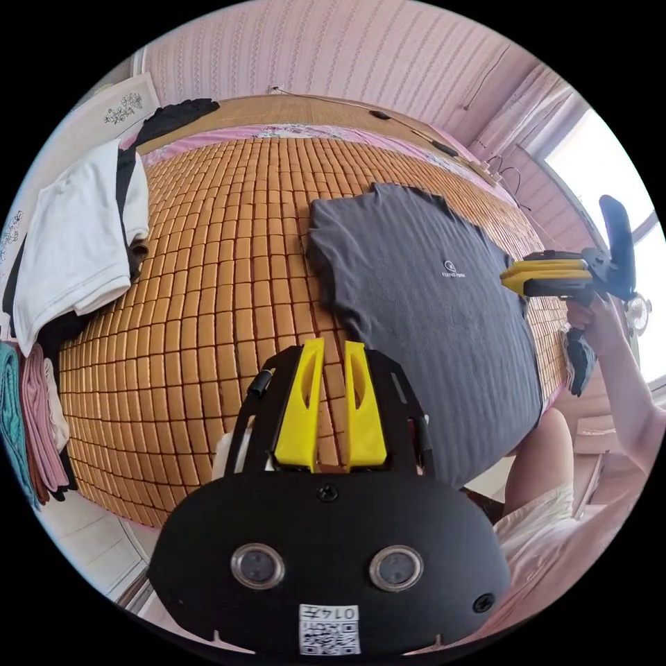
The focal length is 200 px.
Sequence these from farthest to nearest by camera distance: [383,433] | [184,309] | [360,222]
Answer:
[360,222]
[184,309]
[383,433]

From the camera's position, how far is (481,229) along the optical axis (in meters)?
0.40

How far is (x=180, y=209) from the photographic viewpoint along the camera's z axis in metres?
0.23

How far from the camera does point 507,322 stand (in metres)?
0.31

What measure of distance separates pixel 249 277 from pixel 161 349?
0.14 m

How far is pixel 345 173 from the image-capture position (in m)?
0.34

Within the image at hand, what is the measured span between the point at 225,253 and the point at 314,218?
0.479 feet

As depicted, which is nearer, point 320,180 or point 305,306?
point 305,306

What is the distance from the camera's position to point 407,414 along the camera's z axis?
74 millimetres

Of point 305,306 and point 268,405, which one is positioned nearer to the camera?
point 268,405

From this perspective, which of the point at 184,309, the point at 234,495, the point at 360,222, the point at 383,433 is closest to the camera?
the point at 234,495

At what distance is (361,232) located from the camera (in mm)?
288

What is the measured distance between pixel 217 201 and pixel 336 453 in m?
0.42

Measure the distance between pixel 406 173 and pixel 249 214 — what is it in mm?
446

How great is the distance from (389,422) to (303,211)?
33.2 centimetres

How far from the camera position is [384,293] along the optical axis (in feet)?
0.86

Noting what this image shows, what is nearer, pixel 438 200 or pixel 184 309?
pixel 184 309

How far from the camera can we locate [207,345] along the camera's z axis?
0.633 feet

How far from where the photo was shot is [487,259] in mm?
355

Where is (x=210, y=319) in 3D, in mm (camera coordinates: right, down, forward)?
(-146, -23, 201)

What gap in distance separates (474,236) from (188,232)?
0.60m

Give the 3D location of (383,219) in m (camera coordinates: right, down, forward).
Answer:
(0.089, -0.216, 0.311)

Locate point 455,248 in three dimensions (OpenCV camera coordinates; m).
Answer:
(0.252, -0.189, 0.337)
